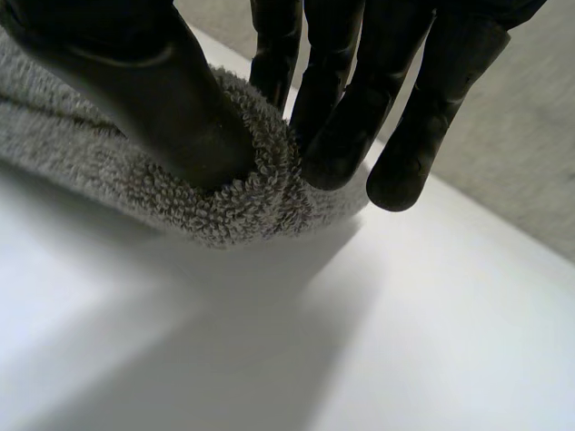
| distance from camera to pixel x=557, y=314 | 41.6 cm. |
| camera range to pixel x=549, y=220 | 54.5 cm. |
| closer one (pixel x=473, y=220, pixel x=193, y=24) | Pixel x=473, y=220. |
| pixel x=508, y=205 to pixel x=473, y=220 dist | 8.7 cm. |
